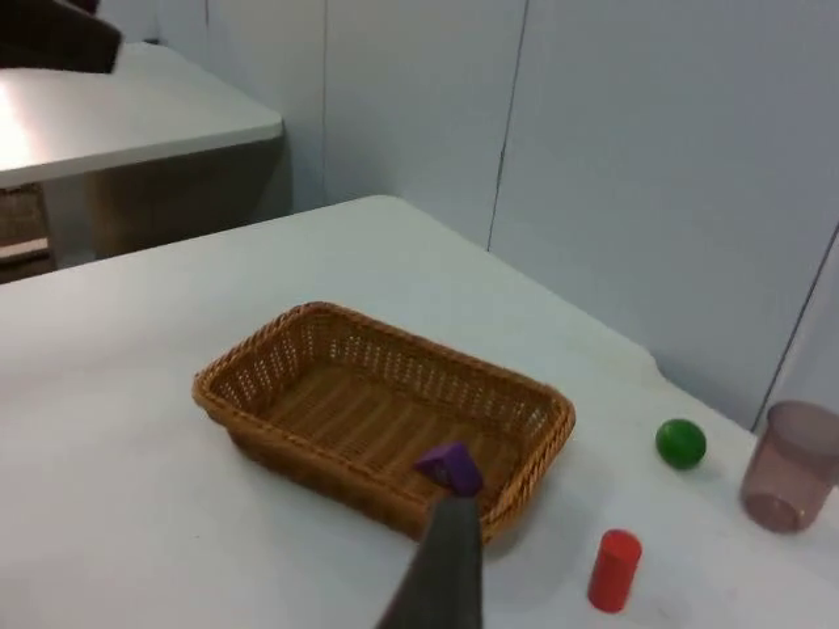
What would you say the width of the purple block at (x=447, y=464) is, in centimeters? It's about 3.7 centimeters across.
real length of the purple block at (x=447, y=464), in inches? It's 2.2 inches long.
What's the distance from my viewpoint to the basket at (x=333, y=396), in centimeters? Maybe 77.1 centimeters.
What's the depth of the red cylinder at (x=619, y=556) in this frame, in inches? Somewhere near 22.3 inches.
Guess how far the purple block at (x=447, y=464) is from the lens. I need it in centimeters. The camera is 66.4 centimeters from the purple block at (x=447, y=464).
